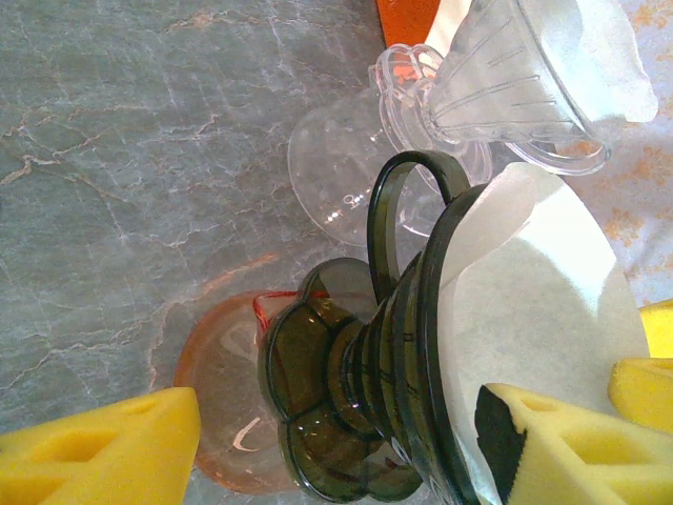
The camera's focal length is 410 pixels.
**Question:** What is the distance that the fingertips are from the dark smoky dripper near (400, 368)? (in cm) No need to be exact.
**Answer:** 2 cm

